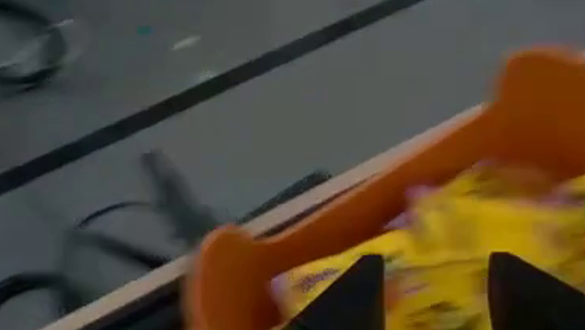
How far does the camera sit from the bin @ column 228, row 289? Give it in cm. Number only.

21.2

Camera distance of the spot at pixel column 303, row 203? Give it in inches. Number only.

11.7

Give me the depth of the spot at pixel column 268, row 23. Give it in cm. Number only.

168.9

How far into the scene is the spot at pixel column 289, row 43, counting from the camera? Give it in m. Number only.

1.619

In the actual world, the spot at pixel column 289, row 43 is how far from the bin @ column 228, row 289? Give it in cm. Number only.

146.9

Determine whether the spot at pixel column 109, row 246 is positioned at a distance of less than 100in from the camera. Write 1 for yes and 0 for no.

1

